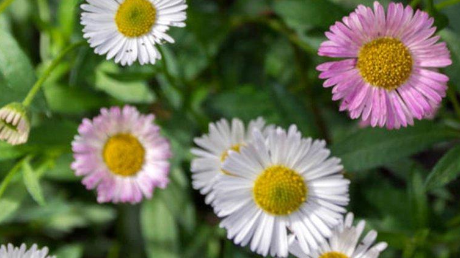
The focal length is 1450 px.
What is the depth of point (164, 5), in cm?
21.3
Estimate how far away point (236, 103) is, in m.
0.241
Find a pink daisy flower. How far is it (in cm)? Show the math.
Pixel: (386, 65)
Opposite edges: (333, 26), (438, 105)
Apparent size = √((438 - 333)² + (105 - 26)²) = 131 px
Physical size ≈ 1.9 cm
Depth = focal length × physical size / apparent size = 1450 × 1.9 / 131 = 21.0 cm
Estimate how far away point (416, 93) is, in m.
0.209
